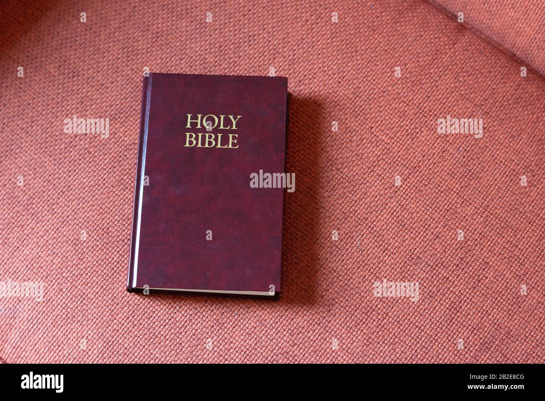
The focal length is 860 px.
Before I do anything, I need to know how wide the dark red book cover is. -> My estimate is 14.1 centimeters.
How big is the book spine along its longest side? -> It's about 21.1 centimeters long.
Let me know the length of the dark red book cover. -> 20.9 centimeters end to end.
